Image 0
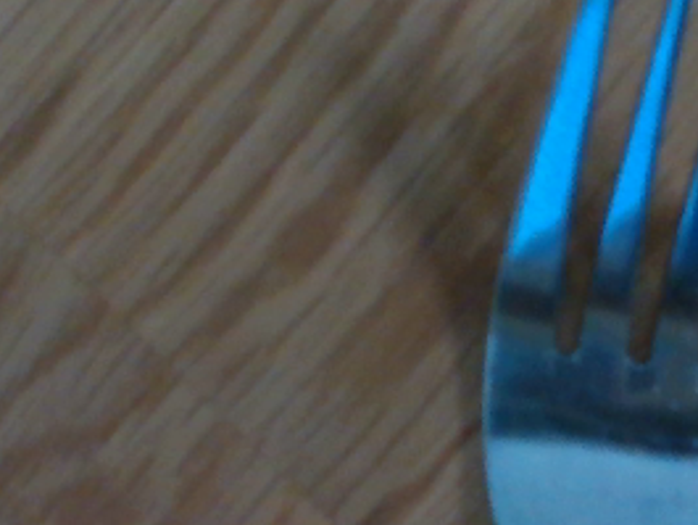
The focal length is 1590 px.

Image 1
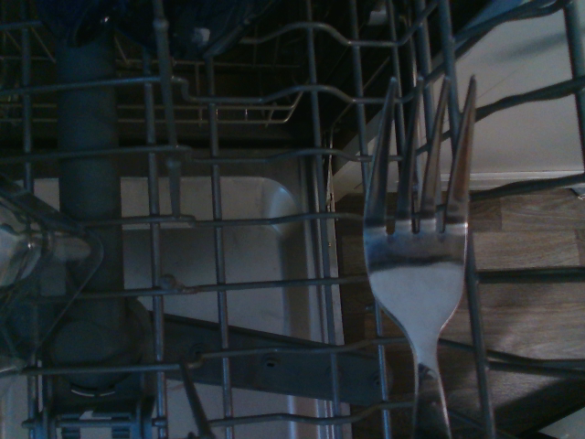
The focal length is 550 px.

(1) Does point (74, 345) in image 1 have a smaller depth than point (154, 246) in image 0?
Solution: No.
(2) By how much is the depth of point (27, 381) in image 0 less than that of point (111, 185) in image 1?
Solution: 10.5 centimeters.
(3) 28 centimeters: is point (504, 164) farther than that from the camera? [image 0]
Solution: No.
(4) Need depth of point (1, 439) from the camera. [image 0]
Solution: 14.6 centimeters.
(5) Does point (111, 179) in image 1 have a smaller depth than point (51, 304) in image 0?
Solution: No.
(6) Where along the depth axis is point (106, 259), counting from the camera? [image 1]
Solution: 24.0 centimeters.
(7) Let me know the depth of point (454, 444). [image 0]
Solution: 14.9 centimeters.
